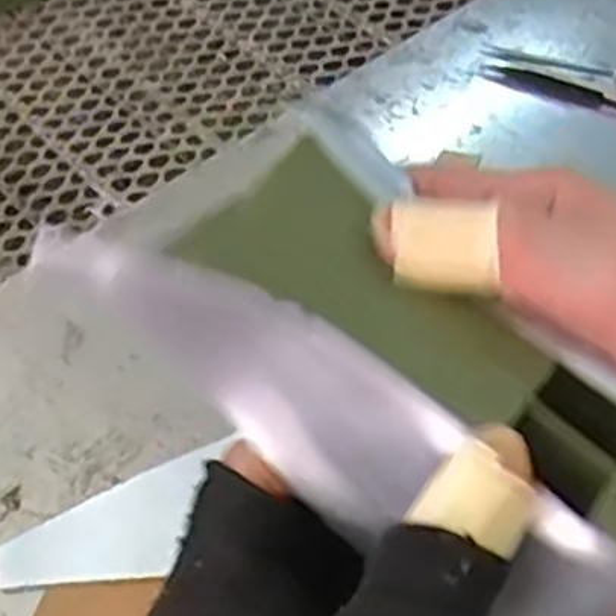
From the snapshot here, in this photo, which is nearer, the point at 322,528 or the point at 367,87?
the point at 322,528

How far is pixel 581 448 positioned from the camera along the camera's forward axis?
20.1 centimetres

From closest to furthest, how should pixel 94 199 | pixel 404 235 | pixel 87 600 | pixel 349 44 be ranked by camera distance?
pixel 404 235
pixel 87 600
pixel 94 199
pixel 349 44

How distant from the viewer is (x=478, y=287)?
0.20m

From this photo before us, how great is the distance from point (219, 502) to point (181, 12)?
44.0 centimetres

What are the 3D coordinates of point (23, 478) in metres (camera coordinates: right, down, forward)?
(-0.112, 0.067, 0.379)

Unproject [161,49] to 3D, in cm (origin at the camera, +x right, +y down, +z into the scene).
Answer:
(-8.7, -15.5, 56.5)

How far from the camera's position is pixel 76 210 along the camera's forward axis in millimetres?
483

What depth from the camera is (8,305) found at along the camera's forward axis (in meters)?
0.43

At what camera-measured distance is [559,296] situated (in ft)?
0.67

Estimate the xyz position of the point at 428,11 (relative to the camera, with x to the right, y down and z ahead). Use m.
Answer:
(0.072, -0.178, 0.565)

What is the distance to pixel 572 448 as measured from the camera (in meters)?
0.20

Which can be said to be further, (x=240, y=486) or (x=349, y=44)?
(x=349, y=44)

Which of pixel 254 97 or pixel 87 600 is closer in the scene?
pixel 87 600

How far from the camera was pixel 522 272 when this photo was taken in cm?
20.3

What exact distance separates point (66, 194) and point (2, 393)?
12.9cm

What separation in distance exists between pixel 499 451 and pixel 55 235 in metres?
0.34

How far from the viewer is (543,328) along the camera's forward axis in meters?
0.21

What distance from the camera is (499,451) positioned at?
7.07 inches

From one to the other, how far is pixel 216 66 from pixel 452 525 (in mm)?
422

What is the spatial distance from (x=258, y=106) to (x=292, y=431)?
1.114ft

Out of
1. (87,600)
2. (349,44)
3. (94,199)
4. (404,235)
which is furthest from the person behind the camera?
(349,44)
